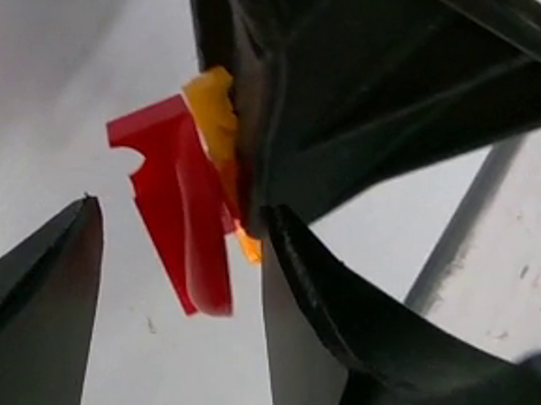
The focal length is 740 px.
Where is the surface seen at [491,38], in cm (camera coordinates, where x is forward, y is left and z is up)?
(11.9, -3.5, 2.7)

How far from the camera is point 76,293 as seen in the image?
0.12m

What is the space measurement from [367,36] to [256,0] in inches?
1.15

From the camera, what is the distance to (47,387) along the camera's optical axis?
0.10m

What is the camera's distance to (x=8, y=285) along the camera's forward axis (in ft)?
0.31

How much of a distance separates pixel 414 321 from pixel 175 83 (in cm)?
18.5

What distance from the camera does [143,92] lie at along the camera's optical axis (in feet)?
0.83

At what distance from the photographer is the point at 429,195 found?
34.8 cm

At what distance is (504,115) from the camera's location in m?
0.14

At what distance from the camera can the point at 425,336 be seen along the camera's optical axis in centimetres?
8.6

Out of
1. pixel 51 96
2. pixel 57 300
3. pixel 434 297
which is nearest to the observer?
pixel 57 300

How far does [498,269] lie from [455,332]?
0.04 meters

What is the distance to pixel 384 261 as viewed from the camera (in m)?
0.34

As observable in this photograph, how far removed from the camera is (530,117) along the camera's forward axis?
13.5 cm

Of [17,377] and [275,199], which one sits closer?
[17,377]

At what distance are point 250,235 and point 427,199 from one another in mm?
198

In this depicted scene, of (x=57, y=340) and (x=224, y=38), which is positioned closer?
(x=57, y=340)

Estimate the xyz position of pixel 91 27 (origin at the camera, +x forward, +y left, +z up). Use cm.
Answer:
(23.7, 6.0, 5.8)

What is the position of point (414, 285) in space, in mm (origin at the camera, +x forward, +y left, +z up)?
(355, -66, -38)

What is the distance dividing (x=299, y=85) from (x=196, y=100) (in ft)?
0.11

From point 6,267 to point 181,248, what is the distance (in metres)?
0.07

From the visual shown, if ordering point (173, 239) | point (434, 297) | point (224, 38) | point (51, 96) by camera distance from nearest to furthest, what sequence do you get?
1. point (224, 38)
2. point (173, 239)
3. point (51, 96)
4. point (434, 297)

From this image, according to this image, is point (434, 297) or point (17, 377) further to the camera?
point (434, 297)
